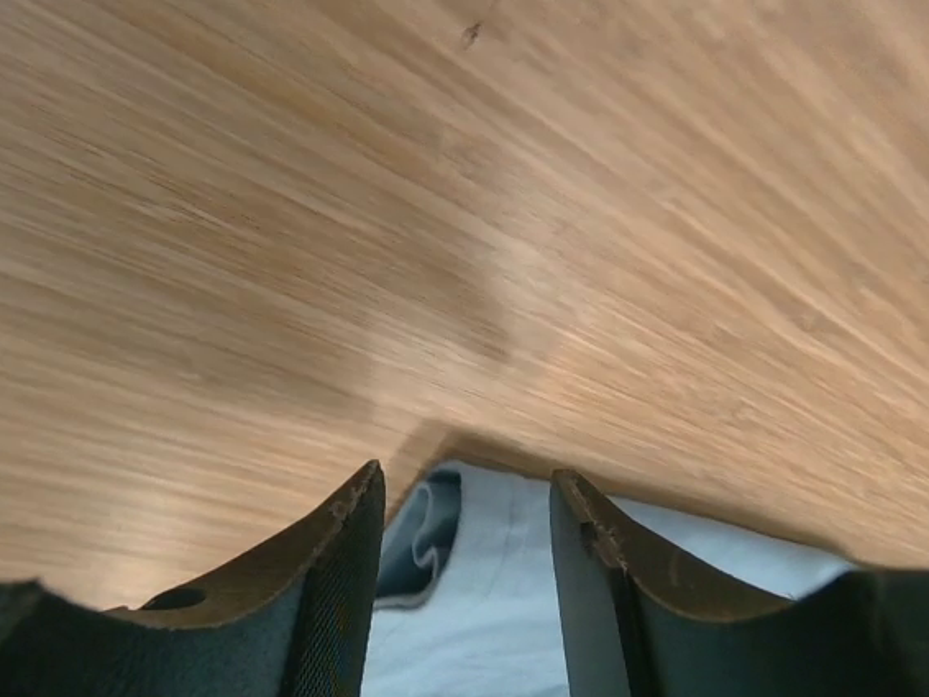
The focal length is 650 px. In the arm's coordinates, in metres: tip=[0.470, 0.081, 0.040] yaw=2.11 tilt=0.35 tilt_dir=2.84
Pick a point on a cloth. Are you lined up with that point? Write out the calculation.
Cloth: at (463, 696)
Spot straight below the gripper: (448, 413)
Offset right in the picture ~ 0.002 m
Offset up in the picture ~ -0.147 m
Picture right, in the arm's axes = (cos(yaw), sin(yaw)) = (cos(2.11), sin(2.11)) = (-0.513, 0.858)
Picture up, in the arm's axes = (-sin(yaw), cos(yaw)) = (-0.858, -0.513)
Move = offset right * picture right + offset up * picture up = 0.002 * (-0.513, 0.858) + (-0.147) * (-0.858, -0.513) = (0.125, 0.077) m
Target = tip + move = (0.470, 0.081) + (0.125, 0.077) = (0.595, 0.158) m
Length of the move = sqrt(0.125**2 + 0.077**2) = 0.147 m
Lined up (within 0.02 m)? 0.147 >= 0.02, so no
